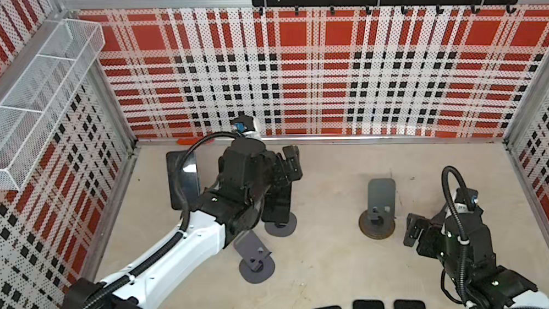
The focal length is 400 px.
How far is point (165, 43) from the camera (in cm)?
102.2
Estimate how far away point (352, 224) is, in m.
1.040
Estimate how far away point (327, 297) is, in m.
0.918
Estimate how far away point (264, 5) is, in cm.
90.1
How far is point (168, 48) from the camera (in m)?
1.031
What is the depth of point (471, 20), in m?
0.983
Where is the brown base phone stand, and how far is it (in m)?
(378, 221), 1.030 m
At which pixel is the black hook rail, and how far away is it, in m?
(331, 0), 0.897 m
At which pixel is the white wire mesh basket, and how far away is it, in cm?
(72, 47), 91.2 cm
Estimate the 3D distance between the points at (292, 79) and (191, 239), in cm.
68.9
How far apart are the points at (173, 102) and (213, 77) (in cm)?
15.5
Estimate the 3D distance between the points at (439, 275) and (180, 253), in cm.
47.0
